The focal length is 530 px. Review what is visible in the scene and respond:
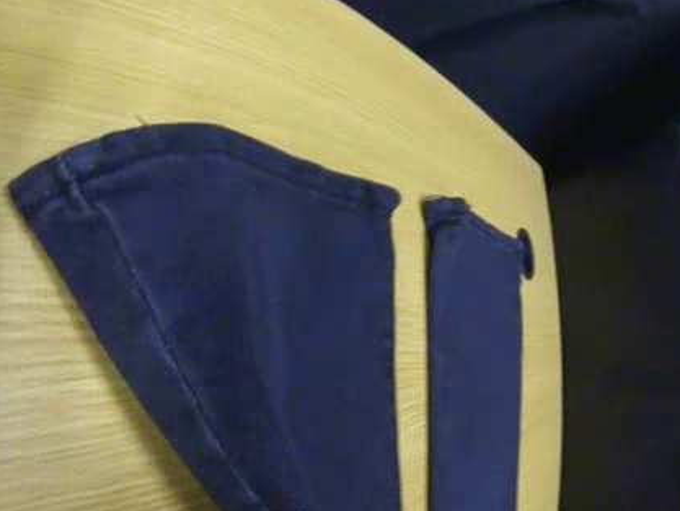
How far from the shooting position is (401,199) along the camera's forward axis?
29.5cm

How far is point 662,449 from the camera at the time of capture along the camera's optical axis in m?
0.460

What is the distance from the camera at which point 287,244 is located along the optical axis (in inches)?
7.93

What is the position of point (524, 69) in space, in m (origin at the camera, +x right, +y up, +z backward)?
(0.246, 0.306, -0.654)

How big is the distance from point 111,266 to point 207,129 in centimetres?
6.7

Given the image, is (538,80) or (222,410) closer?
(222,410)

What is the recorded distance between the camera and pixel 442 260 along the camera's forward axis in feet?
1.016

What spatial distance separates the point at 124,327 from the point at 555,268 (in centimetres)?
57.3

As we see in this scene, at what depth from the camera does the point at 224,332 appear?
16.1cm

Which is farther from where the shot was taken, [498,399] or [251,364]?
[498,399]

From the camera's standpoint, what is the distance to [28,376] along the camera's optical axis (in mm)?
117

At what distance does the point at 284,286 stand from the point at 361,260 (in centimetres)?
5.5

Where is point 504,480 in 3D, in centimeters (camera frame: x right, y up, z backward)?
(13.3, -19.4, -35.8)

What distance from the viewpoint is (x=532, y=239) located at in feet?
1.745

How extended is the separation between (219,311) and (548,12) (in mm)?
659

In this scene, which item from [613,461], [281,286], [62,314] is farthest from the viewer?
[613,461]

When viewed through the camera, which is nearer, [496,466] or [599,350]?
[496,466]

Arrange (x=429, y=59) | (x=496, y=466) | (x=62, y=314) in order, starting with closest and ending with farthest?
(x=62, y=314), (x=496, y=466), (x=429, y=59)

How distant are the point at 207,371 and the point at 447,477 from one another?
201mm

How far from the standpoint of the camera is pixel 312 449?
0.623ft

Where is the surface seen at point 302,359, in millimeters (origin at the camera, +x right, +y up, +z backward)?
(-14, -45, -196)

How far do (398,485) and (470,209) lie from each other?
211 millimetres

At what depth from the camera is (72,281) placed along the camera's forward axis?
0.132 metres
